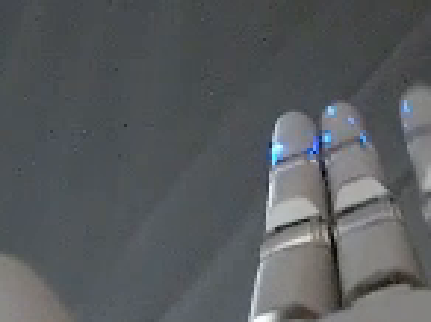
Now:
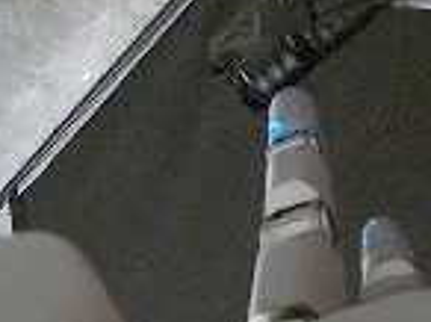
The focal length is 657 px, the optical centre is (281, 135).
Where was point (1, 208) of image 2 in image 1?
out of view
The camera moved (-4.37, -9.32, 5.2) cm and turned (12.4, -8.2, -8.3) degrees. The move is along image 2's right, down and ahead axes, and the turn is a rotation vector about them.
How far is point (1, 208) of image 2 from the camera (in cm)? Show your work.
Same point in image 1: out of view, so can't triangulate
Estimated depth: about 111.6 cm
